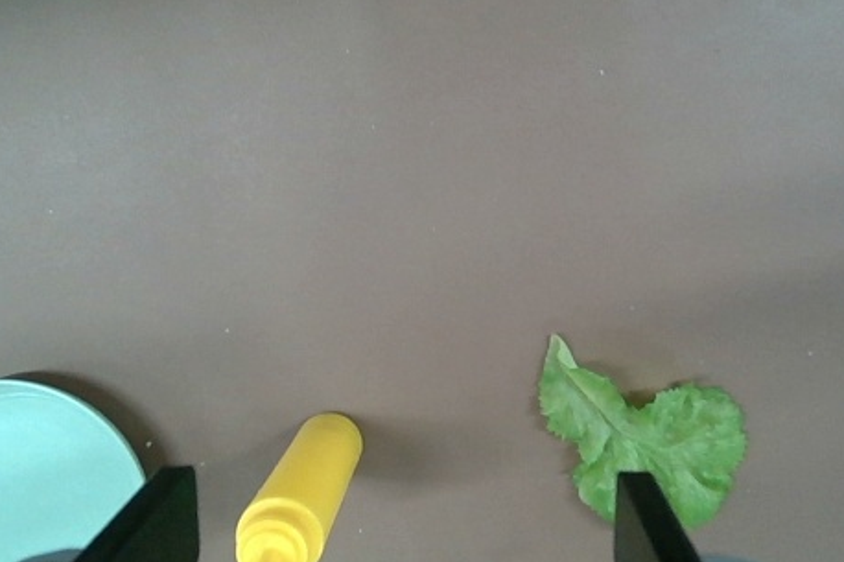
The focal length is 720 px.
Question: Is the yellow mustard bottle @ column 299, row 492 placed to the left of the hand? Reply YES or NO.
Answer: YES

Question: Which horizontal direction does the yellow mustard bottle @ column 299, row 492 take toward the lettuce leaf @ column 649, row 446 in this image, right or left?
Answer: Right

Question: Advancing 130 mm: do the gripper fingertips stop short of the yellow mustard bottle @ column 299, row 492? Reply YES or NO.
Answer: YES

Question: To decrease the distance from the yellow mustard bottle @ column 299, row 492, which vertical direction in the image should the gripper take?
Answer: Down

